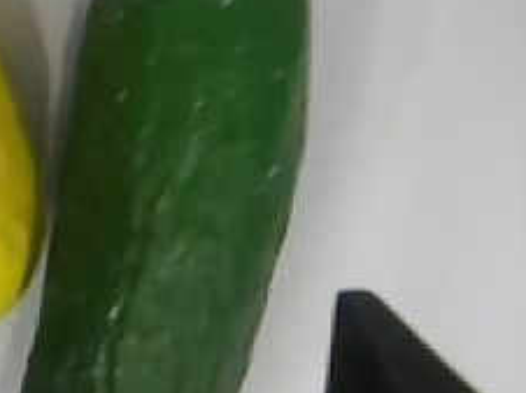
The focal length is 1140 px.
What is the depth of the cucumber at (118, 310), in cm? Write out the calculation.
Real span ~ 3.6 cm
Edges: (42, 295), (252, 338)
Span in the image = sqrt((252 - 42)**2 + (338 - 295)**2) = 214 px
Distance from the camera = focal length * real span / span in the image = 1140 * 3.6 / 214 = 19.2 cm
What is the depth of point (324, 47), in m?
0.214
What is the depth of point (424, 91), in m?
0.214
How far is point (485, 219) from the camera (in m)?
0.218
